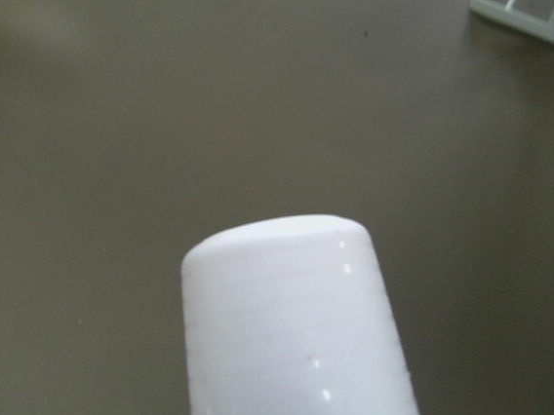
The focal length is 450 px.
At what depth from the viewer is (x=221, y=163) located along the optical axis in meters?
0.38

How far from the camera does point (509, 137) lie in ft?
1.06

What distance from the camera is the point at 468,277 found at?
31.3 centimetres

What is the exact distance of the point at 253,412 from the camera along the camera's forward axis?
4.05 inches

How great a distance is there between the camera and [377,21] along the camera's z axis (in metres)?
0.36

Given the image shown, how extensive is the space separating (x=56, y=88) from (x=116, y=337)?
0.25 metres

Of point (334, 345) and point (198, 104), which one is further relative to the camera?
point (198, 104)

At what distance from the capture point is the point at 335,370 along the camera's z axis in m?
0.10

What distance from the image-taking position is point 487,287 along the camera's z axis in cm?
30.9

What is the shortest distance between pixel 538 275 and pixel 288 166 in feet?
0.64

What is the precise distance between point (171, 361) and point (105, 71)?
10.87 inches

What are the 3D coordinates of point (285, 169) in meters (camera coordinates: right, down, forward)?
(0.007, -0.031, 0.365)

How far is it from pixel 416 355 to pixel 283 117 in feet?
0.68

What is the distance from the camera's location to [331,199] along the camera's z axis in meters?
0.35

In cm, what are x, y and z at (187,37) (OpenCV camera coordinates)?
(-8.2, -15.6, 41.4)

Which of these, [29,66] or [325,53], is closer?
[325,53]

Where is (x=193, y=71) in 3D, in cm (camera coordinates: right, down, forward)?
(-7.5, -12.2, 40.6)

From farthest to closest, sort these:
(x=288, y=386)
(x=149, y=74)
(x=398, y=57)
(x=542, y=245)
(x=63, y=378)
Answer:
(x=149, y=74) > (x=63, y=378) > (x=398, y=57) > (x=542, y=245) > (x=288, y=386)

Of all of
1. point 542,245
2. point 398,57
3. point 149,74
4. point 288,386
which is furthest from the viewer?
point 149,74

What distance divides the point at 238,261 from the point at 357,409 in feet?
0.14

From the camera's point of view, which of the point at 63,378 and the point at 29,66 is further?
the point at 29,66

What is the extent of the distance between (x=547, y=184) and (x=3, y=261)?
0.46m

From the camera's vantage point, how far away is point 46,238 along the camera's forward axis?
1.370 feet
